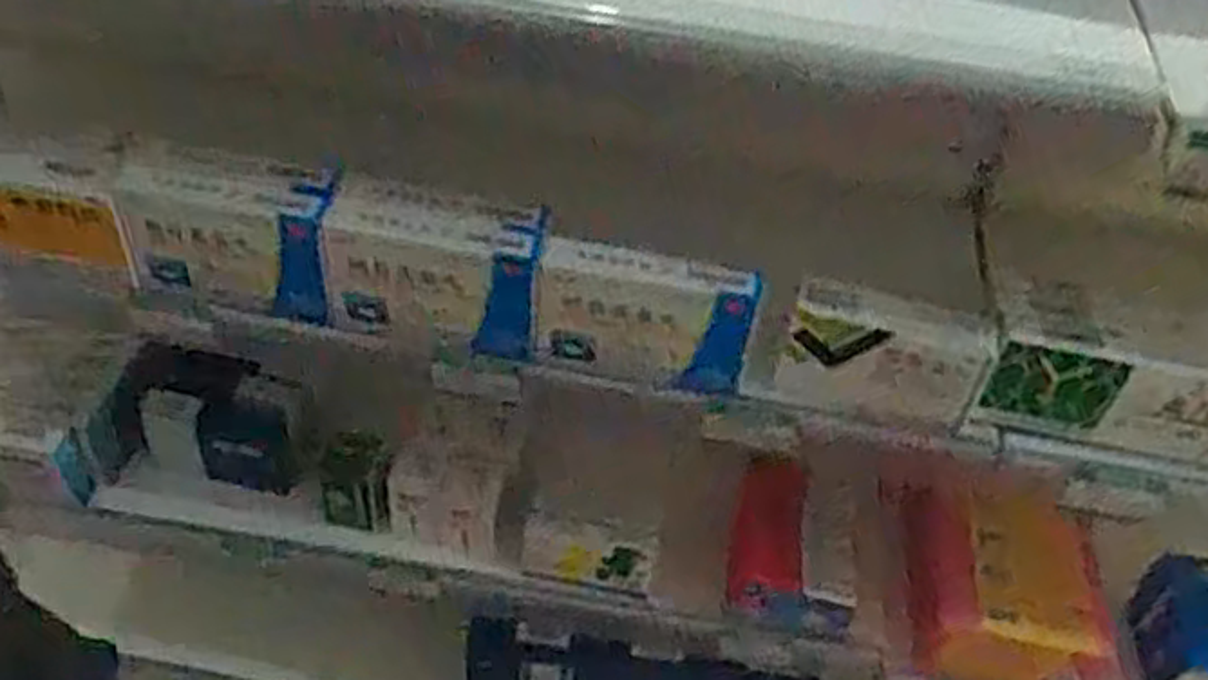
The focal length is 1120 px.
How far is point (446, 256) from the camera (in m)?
0.669
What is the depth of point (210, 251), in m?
0.688
